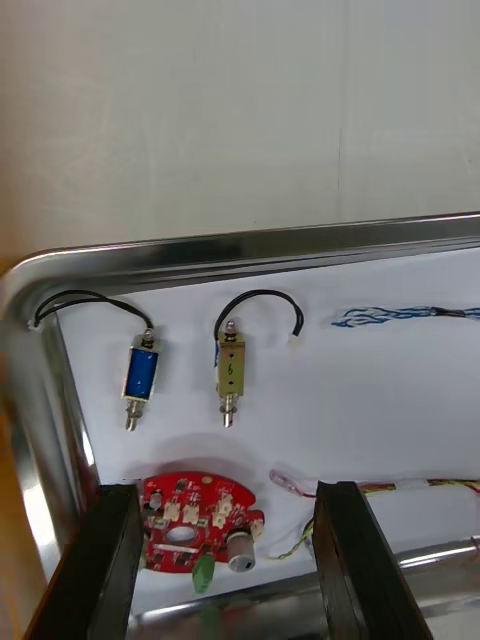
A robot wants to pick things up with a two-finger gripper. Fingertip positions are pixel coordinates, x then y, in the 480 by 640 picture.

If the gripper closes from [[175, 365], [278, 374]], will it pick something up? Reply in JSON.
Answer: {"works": true}

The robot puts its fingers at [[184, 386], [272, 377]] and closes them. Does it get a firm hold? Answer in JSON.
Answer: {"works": true}

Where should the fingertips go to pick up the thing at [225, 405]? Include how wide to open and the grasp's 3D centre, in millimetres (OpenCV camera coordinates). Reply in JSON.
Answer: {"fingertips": [[195, 380], [259, 377]], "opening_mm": 35, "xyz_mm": [-1, 37, 214]}

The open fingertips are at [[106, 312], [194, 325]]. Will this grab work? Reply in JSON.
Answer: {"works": false, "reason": "misses"}

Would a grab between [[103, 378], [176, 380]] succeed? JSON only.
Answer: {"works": true}

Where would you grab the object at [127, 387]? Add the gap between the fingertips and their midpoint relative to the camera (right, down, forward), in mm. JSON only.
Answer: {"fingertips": [[103, 376], [173, 390]], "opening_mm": 37, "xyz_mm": [-48, 39, 206]}

